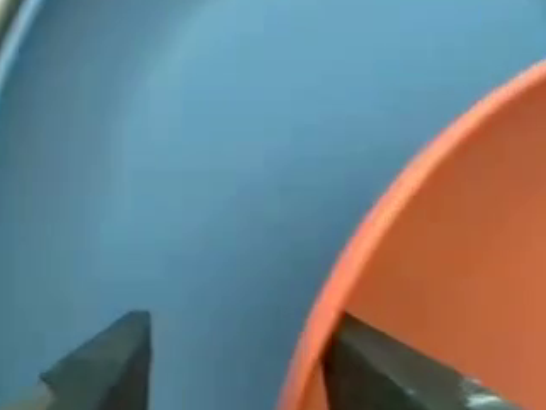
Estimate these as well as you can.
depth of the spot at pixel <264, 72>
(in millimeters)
155 mm

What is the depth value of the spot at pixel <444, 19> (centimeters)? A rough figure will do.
18 cm

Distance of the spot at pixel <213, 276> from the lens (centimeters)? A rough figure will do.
15 cm

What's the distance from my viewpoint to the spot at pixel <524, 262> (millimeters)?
140 mm

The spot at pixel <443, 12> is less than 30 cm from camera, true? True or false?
true

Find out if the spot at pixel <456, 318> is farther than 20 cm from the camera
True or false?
false

